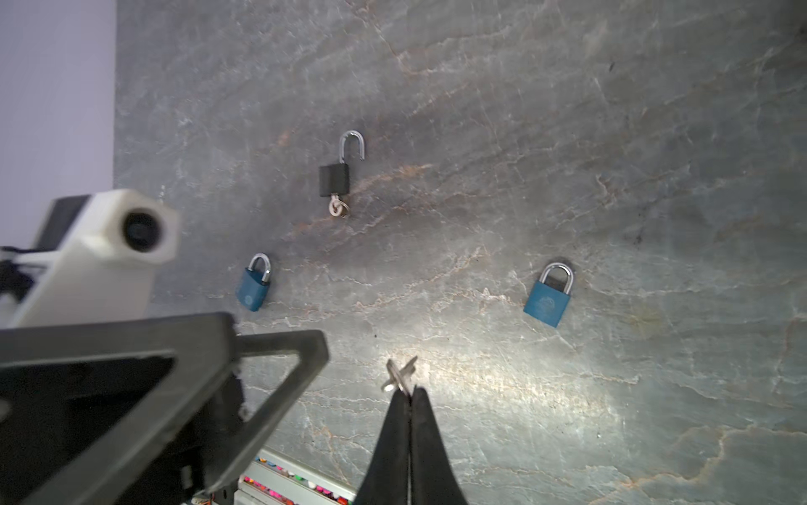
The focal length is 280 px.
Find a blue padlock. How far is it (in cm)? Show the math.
Position in the image: (547, 302)
Edge pixels: (539, 320), (564, 264)
Apparent size = √((564 - 539)² + (320 - 264)²) = 61 px
Actual size ≈ 4.3 cm
Distance from the camera = focal length × actual size / apparent size = 280 × 4.3 / 61 = 19.7 cm
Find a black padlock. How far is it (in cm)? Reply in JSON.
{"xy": [334, 174], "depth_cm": 28.8}
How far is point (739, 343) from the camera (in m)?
0.172
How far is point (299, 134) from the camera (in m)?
0.319
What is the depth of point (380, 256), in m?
0.274
